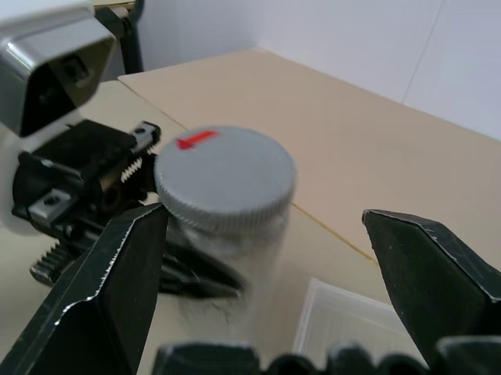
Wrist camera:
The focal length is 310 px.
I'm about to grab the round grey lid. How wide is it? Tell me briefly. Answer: My estimate is 0.048 m.
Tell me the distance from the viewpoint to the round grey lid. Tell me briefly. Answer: Looks like 0.104 m.
